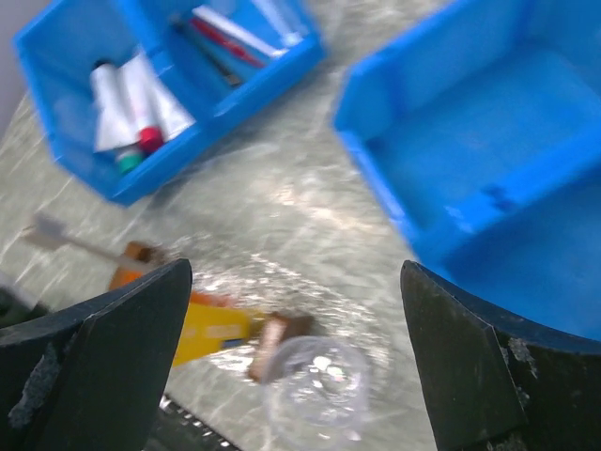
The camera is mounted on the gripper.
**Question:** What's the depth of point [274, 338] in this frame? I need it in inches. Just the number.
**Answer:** 11.9

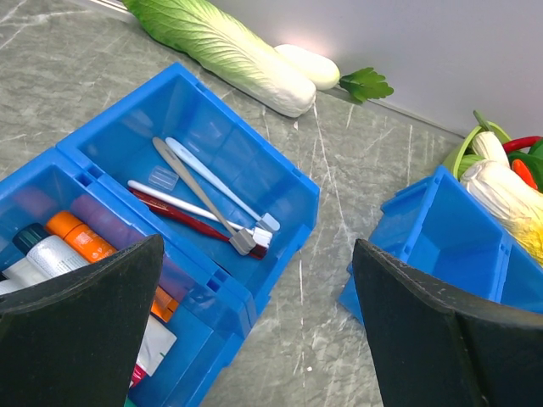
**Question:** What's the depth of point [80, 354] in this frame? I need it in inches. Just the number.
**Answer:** 3.4

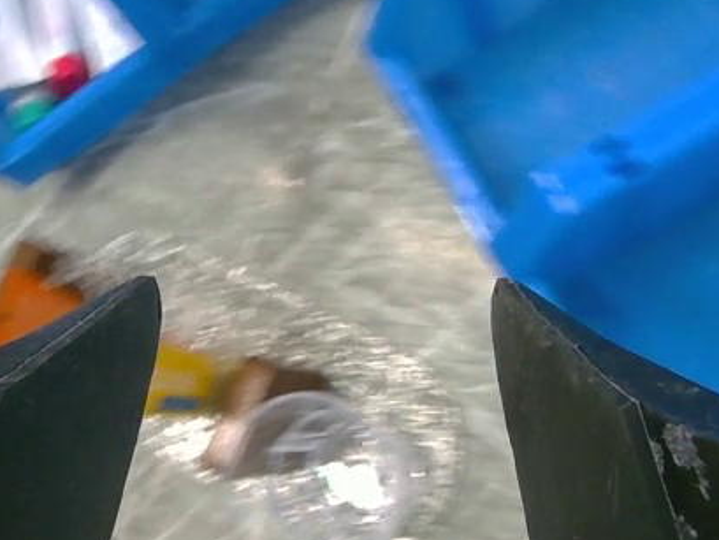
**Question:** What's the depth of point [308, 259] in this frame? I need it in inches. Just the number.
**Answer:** 17.2

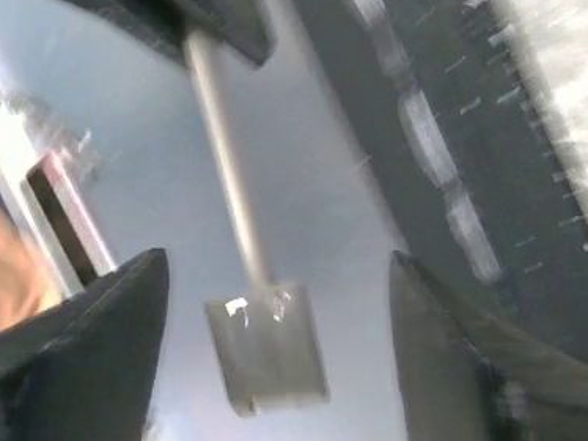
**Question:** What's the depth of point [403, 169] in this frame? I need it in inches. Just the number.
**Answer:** 14.9

